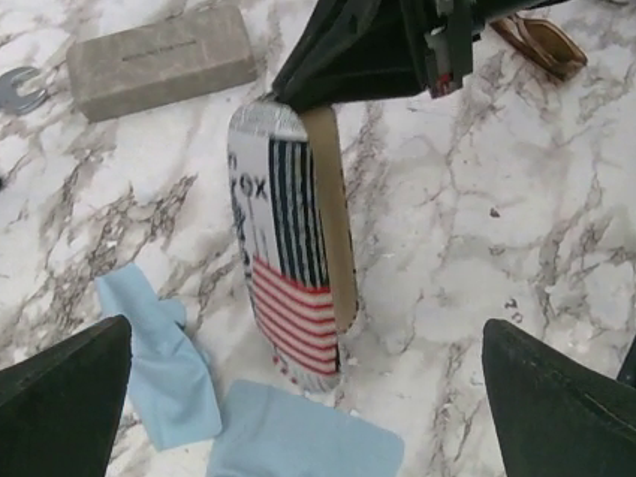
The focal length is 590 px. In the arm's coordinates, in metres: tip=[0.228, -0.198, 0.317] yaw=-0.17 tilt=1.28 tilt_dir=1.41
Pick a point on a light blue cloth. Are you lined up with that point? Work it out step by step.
Light blue cloth: pixel (303, 471)
Where the gripper would land if lowered straight down: (336, 449)
Gap right in the image ≈ -0.025 m
Gap up in the image ≈ -0.015 m
Image right, in the arm's axes = (cos(yaw), sin(yaw)) = (cos(-0.17), sin(-0.17)) = (0.986, -0.169)
Image up, in the arm's axes = (-sin(yaw), cos(yaw)) = (0.169, 0.986)
Move = gap right × image right + gap up × image up = -0.025 × (0.986, -0.169) + (-0.015) × (0.169, 0.986) = (-0.027, -0.011) m
Target = tip + move = (0.228, -0.198) + (-0.027, -0.011) = (0.201, -0.209) m
Distance to move = √((-0.027)² + (-0.011)²) = 0.029 m
Lined up (within 0.02 m)? 0.029 ≥ 0.02, so no
